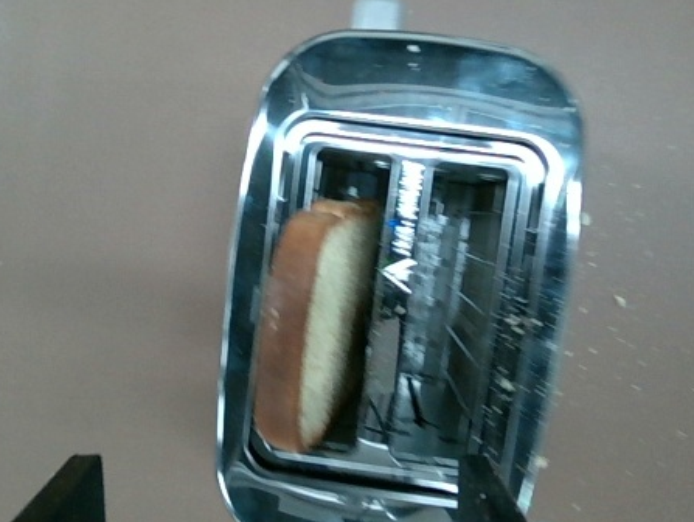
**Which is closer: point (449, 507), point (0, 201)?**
point (449, 507)

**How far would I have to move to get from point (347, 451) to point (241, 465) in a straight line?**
approx. 0.049 metres

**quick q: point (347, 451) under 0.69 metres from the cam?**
yes

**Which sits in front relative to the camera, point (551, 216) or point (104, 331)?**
point (551, 216)

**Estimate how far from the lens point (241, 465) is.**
approx. 0.278 metres

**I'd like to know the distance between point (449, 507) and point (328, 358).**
approx. 0.092 metres

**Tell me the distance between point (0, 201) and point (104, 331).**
approx. 0.130 metres

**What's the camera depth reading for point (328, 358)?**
approx. 0.256 metres

